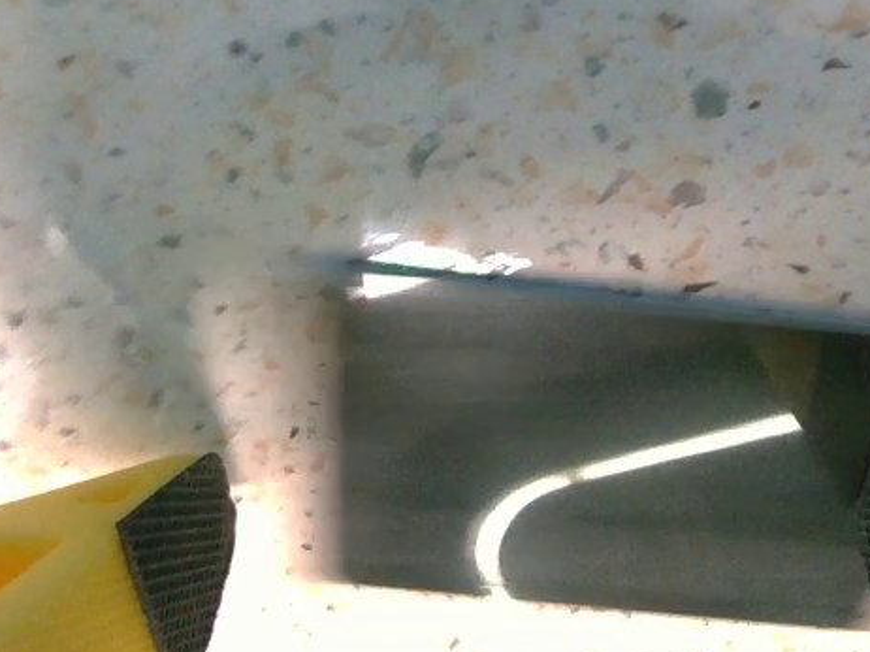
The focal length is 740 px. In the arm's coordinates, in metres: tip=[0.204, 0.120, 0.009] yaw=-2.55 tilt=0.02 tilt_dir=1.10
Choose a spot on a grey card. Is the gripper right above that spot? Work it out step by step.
Grey card: at (571, 485)
Going straight down, the gripper lands at: (546, 474)
Gap right in the picture ≈ 0.003 m
Gap up in the picture ≈ -0.002 m
Picture right, in the arm's axes = (cos(yaw), sin(yaw)) = (cos(-2.55), sin(-2.55)) = (-0.830, -0.558)
Picture up, in the arm's axes = (-sin(yaw), cos(yaw)) = (0.558, -0.830)
Move = gap right · picture right + gap up · picture up = 0.003 · (-0.830, -0.558) + (-0.002) · (0.558, -0.830) = (-0.004, 0.000) m
Target = tip + move = (0.204, 0.120) + (-0.004, 0.000) = (0.200, 0.120) m
Distance to move = √((-0.004)² + 0.000²) = 0.004 m
Lined up (within 0.02 m)? 0.004 < 0.02, so yes
